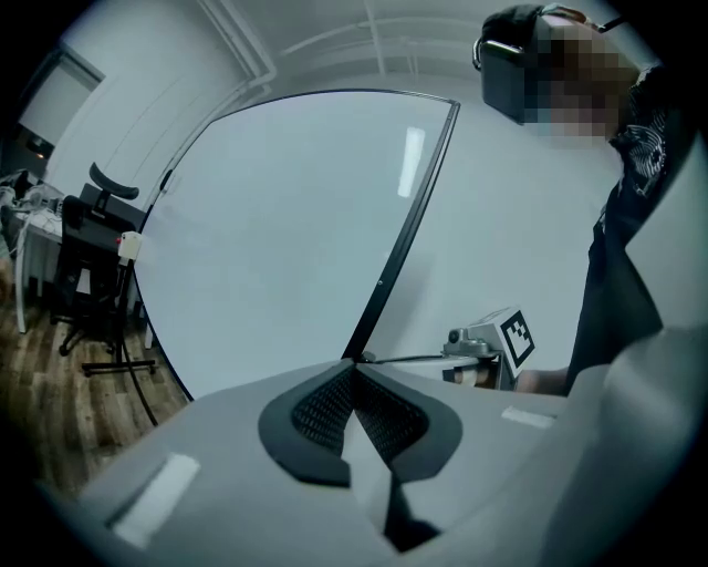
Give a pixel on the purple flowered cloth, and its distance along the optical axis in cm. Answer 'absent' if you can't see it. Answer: absent
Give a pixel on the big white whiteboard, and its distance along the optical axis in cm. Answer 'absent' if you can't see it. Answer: <277, 244>, 65.4 cm
